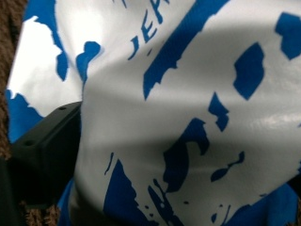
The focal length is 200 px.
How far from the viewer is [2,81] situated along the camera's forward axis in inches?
4.35

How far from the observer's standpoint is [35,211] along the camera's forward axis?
4.55 inches

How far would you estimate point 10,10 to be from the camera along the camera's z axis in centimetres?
10.5

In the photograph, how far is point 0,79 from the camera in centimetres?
11.0

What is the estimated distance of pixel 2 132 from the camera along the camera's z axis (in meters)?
0.114
